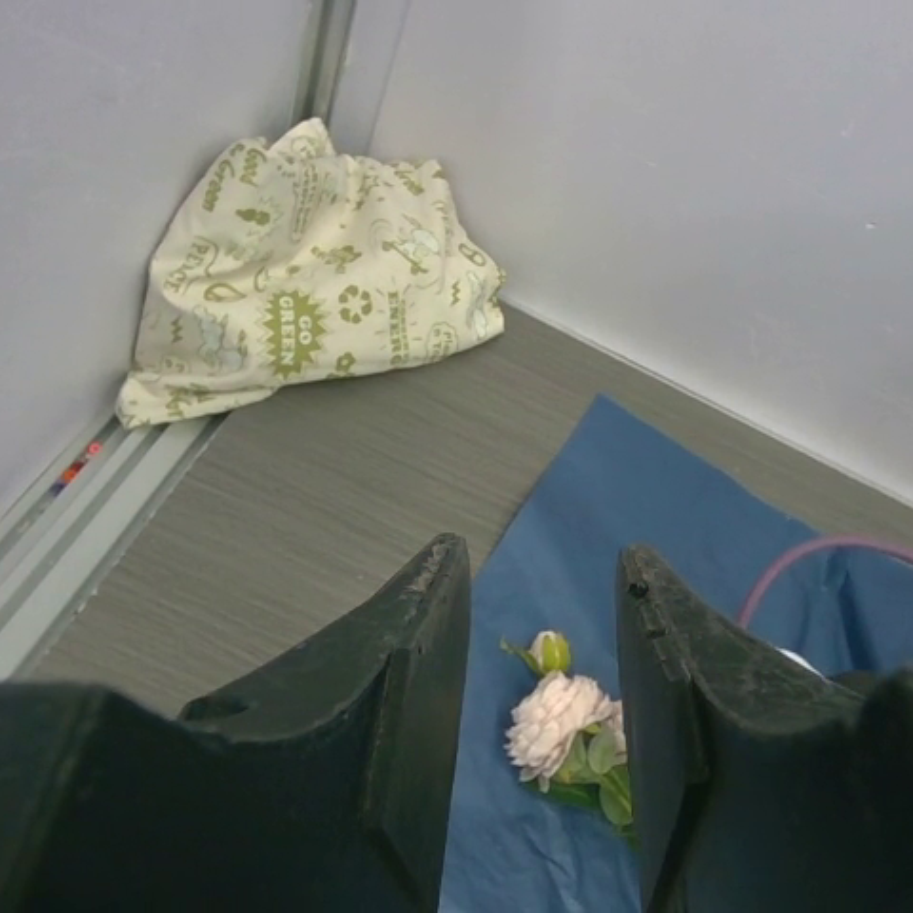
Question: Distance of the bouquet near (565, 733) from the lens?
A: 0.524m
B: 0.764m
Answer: A

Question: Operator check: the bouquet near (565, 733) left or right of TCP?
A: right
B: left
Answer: A

